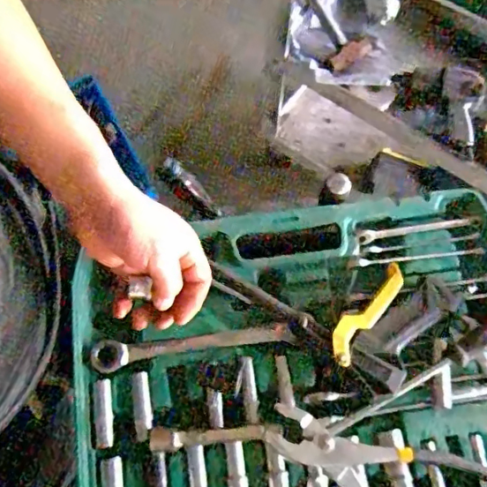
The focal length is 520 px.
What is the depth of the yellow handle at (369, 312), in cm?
51.7
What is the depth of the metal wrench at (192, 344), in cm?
53.2
